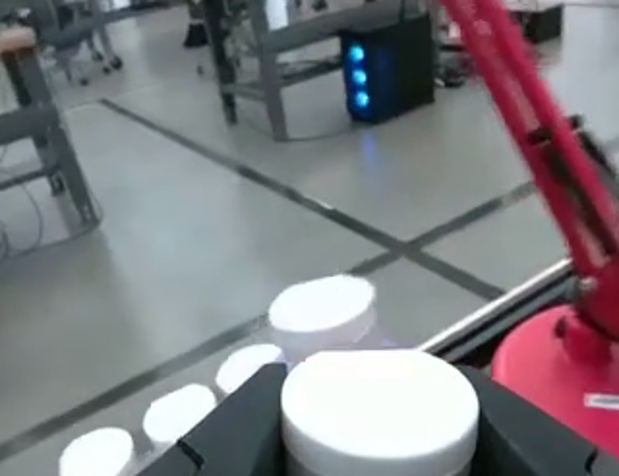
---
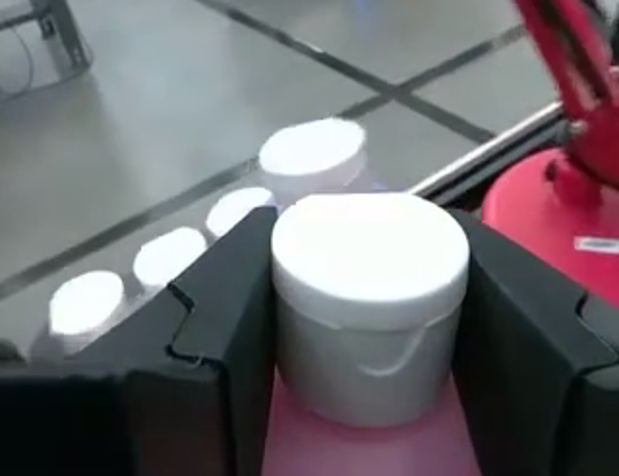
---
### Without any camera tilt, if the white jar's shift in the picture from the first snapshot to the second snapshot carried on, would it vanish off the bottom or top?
Top.

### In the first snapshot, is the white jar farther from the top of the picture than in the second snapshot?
Yes.

